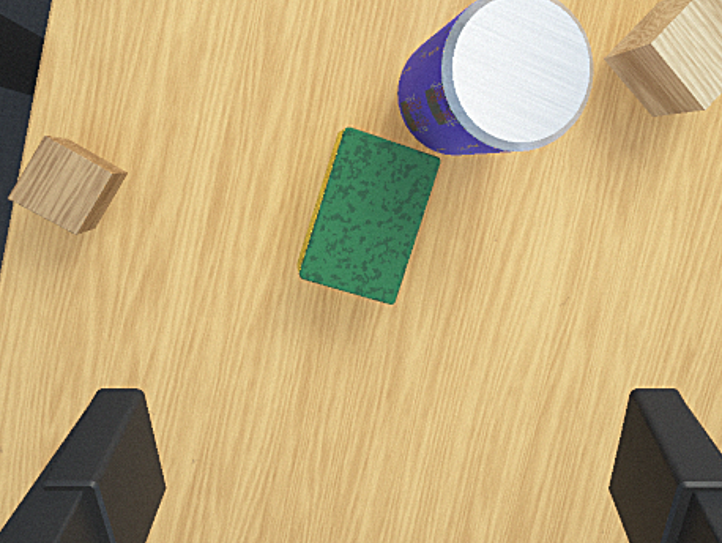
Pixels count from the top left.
Say whether the block @ (684, 51) is less than 20 in from the pincer tips.
Answer:
Yes
What is the Euclidean distance from the gripper fingertips to pixel (371, 463)?
Answer:
12.7 in
How much distance separates the camera from the sponge @ (368, 215)?
Answer:
14.0 in
Compute the distance from the fingertips to the cube @ (68, 185).
Answer:
11.0 in
The can @ (498, 76) — left of the gripper or not?
Answer:
No
How much more forward travel do the fingers need to be level with the can @ (498, 76)?
Answer:
8.1 in
For the next grasp on pixel (420, 177), shift left or shift right?
Answer:
Right
Check the distance from my fingertips to pixel (415, 264).
Answer:
11.5 in
